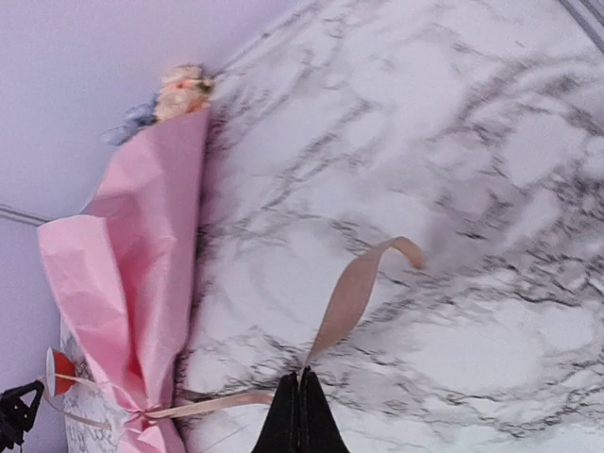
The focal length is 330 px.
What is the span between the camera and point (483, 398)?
0.14 meters

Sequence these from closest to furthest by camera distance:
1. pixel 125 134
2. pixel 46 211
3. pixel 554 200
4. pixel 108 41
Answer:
pixel 554 200 < pixel 108 41 < pixel 125 134 < pixel 46 211

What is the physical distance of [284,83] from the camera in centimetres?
30.7

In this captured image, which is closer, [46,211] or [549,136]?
[549,136]

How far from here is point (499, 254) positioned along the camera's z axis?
0.15 metres

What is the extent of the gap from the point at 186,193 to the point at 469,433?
0.943 feet

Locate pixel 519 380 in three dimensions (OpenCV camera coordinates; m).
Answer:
(0.119, 0.083, 0.130)

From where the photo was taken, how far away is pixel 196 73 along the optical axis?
1.346 feet

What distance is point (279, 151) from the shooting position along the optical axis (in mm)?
286

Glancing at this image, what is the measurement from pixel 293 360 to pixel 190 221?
15.5 centimetres

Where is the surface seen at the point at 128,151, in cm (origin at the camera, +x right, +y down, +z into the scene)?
(-14.4, -6.3, 25.4)

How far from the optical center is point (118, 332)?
0.939 ft

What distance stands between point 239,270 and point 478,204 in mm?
201

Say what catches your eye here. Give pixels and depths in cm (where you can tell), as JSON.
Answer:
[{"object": "flowers", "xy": [179, 90], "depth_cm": 40.7}, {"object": "bouquet", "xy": [141, 264], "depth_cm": 26.8}, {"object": "ribbon", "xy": [354, 293]}]

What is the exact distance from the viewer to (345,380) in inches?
7.72

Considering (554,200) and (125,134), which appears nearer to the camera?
(554,200)

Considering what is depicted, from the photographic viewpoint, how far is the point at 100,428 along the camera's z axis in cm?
44.1

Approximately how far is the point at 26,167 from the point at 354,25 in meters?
0.72
